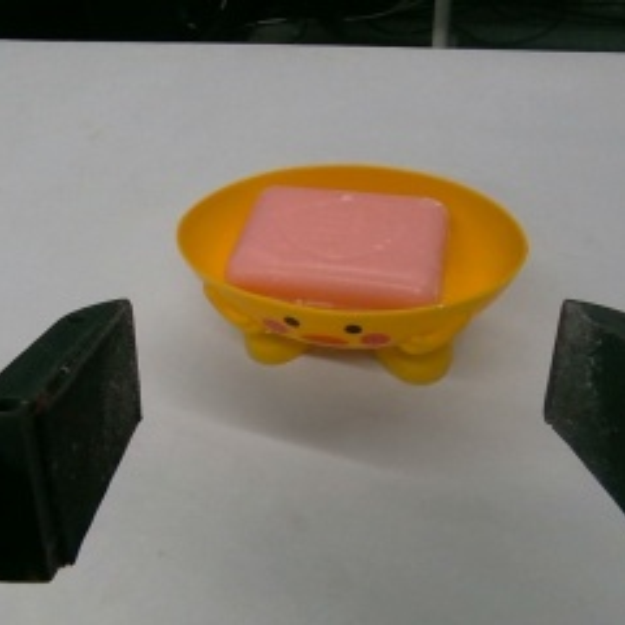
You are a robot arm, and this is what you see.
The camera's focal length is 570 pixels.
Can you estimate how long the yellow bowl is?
roughly 11.6 centimetres
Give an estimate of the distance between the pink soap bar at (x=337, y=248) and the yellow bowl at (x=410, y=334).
roughly 4.0 centimetres
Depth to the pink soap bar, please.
roughly 20.1 centimetres
